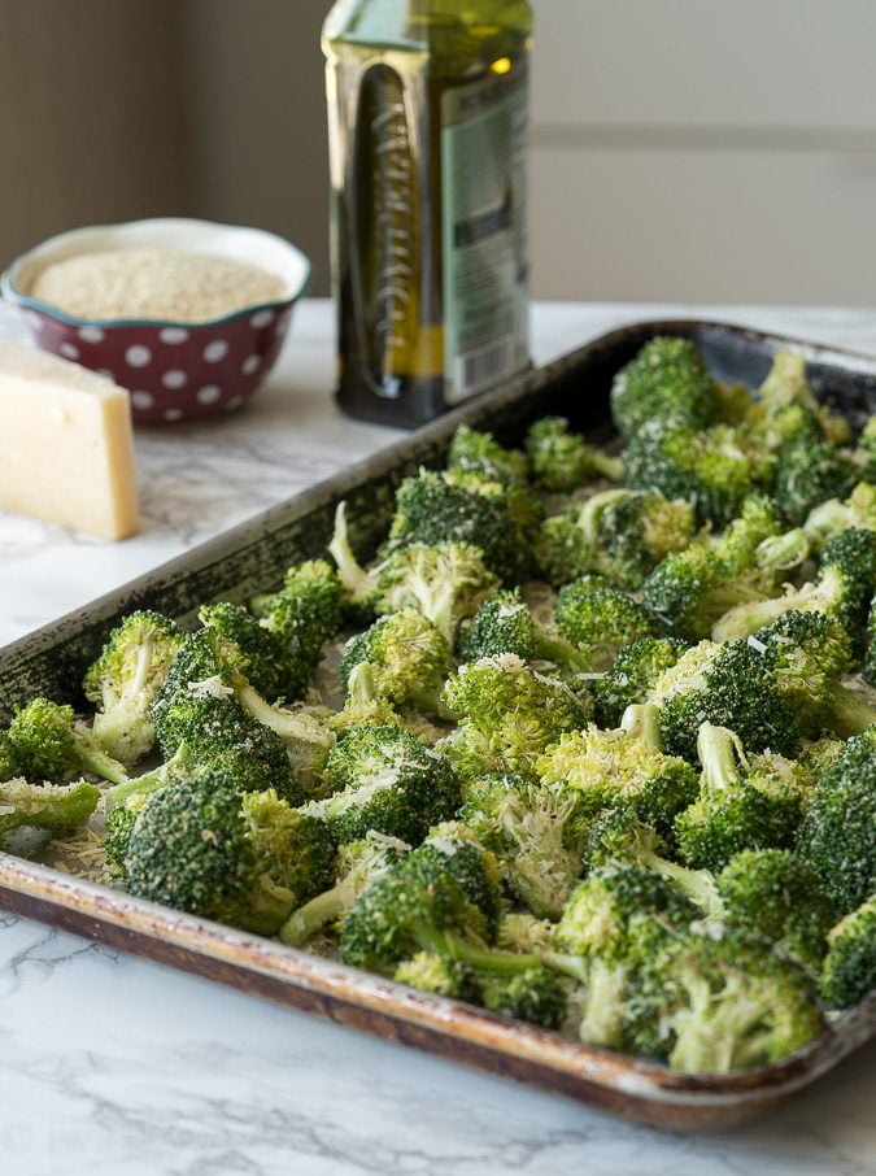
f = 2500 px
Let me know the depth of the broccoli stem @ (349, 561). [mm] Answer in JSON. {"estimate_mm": 860}
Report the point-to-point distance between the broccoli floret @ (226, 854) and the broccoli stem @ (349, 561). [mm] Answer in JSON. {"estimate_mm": 207}
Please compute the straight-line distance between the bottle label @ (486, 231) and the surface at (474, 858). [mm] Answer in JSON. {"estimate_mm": 373}
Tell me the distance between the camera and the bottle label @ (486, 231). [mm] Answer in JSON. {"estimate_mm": 982}
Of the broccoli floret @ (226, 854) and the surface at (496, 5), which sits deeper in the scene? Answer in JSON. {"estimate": "surface at (496, 5)"}
